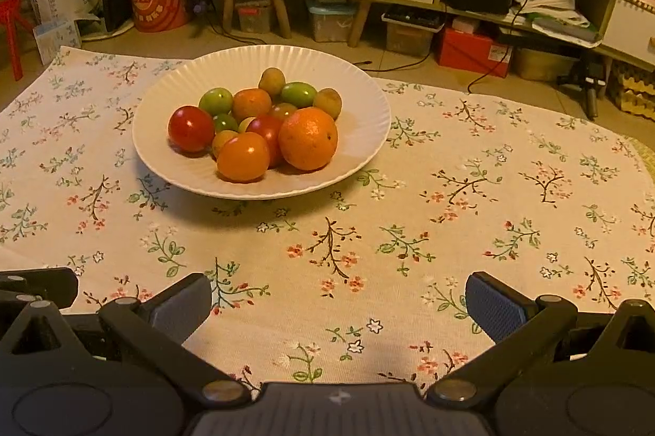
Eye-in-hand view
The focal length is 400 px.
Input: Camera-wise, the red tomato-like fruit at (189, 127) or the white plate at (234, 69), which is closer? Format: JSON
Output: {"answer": "red tomato-like fruit"}
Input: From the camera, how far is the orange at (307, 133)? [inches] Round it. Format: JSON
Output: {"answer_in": 10}
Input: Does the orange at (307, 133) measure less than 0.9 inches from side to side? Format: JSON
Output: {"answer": false}
